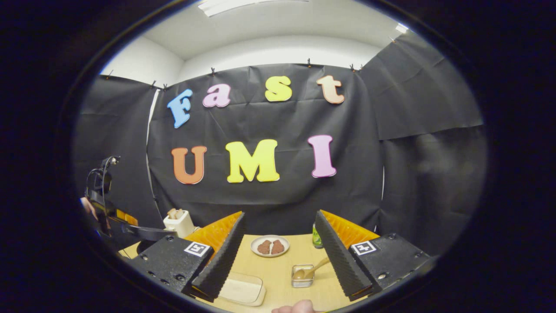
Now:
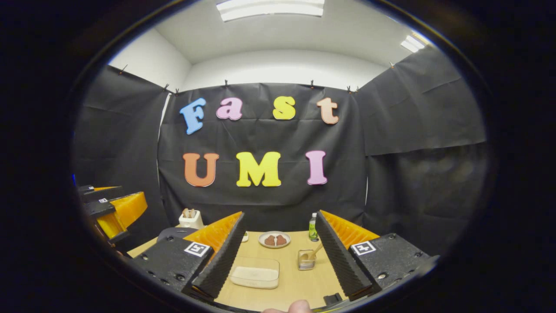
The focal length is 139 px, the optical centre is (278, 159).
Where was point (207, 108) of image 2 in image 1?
[194, 98]
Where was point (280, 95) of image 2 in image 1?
[272, 75]
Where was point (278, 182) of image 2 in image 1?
[276, 176]
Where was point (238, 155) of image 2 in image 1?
[227, 146]
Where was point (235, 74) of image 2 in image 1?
[225, 62]
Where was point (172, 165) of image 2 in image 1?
[161, 162]
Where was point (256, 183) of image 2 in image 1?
[250, 178]
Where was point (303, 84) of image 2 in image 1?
[299, 64]
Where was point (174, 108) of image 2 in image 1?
[162, 104]
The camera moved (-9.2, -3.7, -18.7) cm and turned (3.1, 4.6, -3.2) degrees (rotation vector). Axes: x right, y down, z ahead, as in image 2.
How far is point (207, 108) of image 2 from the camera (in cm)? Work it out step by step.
Match in image 1: (194, 98)
Lens distortion: too large to triangulate
Depth ≈ 102.8 cm
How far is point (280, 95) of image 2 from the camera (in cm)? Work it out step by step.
Match in image 1: (272, 75)
Lens distortion: too large to triangulate
Depth ≈ 111.7 cm
